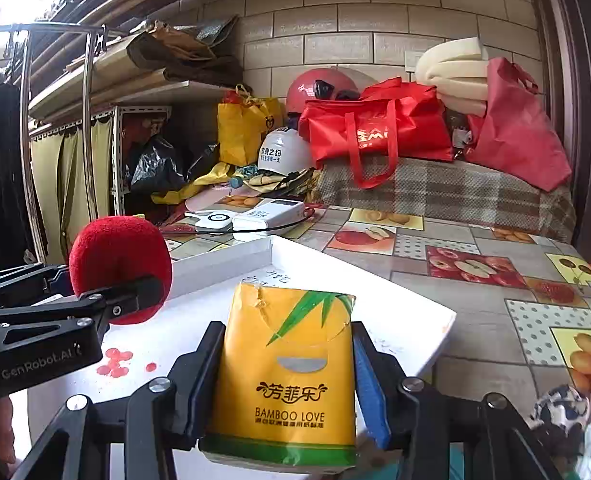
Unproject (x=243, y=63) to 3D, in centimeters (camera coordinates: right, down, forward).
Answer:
(-21.3, -76.2, 109.2)

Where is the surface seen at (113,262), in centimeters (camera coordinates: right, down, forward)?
(-10.2, 1.2, 14.3)

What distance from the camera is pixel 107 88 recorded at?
762 mm

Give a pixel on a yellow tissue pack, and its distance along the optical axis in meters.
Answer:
(289, 373), 0.091 meters

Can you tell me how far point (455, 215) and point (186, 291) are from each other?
65.3 centimetres

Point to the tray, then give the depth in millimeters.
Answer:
(409,334), 247 millimeters

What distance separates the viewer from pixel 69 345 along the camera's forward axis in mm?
81

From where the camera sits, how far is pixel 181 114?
116.6 cm

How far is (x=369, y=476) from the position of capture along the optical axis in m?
0.11

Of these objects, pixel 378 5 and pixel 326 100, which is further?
pixel 378 5

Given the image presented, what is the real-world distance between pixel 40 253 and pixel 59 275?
0.77 metres

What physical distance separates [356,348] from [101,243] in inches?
5.51

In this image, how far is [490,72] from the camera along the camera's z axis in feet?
1.75

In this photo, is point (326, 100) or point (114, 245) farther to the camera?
point (326, 100)

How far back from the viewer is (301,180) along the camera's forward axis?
894 millimetres

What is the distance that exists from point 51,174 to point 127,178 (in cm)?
65.5

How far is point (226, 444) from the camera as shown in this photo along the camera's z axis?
0.07 meters

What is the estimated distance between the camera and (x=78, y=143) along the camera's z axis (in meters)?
1.00

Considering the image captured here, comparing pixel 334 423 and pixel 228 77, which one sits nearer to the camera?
pixel 334 423
